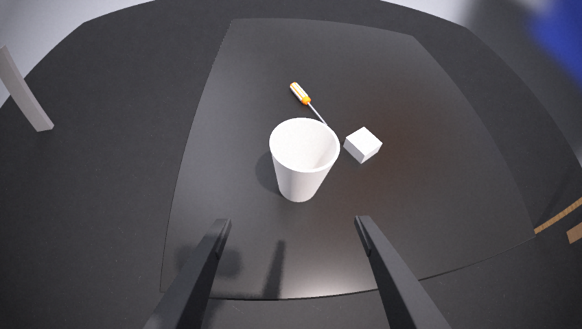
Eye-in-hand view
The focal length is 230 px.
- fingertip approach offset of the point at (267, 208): 16.6 centimetres
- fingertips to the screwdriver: right by 2.5 centimetres; up by 4.0 centimetres; forward by 34.2 centimetres
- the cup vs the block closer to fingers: the cup
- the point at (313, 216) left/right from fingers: right by 3.0 centimetres
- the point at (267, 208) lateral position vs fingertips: left by 3.3 centimetres
